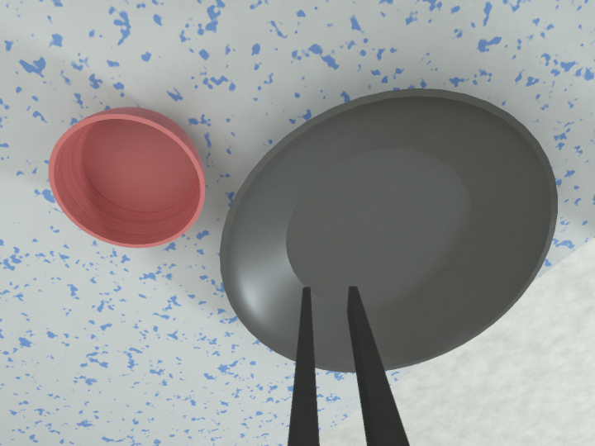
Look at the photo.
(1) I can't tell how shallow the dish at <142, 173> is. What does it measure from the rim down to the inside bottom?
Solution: 3.4cm.
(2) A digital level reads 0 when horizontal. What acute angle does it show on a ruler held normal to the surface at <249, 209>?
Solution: 53°.
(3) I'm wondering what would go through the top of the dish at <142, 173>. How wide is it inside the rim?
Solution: 8.7cm.
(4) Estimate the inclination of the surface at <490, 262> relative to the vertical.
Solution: 59°.
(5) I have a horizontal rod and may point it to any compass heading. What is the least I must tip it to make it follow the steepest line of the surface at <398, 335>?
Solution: 32°.
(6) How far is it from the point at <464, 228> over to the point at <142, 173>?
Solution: 26.0cm.
